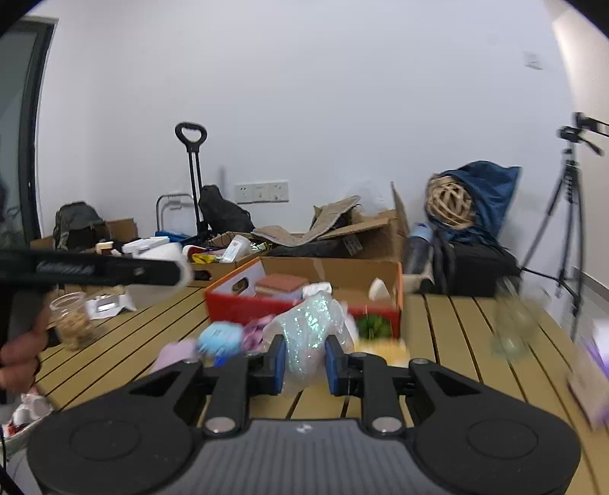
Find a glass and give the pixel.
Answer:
(512, 328)

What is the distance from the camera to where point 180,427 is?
52mm

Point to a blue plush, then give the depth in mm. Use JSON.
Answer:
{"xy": [221, 337], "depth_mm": 385}

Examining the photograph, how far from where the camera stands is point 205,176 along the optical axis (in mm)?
1245

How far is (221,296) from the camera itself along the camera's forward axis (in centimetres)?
45.3

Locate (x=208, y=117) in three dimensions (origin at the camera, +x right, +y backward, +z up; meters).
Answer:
(-0.461, -1.140, 0.750)

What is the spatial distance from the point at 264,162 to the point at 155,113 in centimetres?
74.2

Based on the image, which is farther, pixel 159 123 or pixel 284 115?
pixel 159 123

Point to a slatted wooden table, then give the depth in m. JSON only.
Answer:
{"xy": [457, 343], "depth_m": 0.391}

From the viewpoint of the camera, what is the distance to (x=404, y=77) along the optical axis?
881mm

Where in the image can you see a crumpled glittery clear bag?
(310,324)

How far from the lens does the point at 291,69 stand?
0.980 metres

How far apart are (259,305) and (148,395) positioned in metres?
0.366

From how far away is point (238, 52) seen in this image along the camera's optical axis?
3.269 feet

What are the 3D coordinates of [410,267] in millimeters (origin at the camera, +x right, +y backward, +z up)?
(267, -685, 19)

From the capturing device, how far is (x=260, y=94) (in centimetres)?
105.2

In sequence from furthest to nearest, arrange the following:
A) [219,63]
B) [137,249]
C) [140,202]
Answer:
[140,202] > [219,63] > [137,249]

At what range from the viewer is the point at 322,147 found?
3.509 feet

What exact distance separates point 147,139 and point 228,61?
61.7 cm

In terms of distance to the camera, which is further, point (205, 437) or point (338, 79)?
point (338, 79)

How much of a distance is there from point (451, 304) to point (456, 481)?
0.558 meters
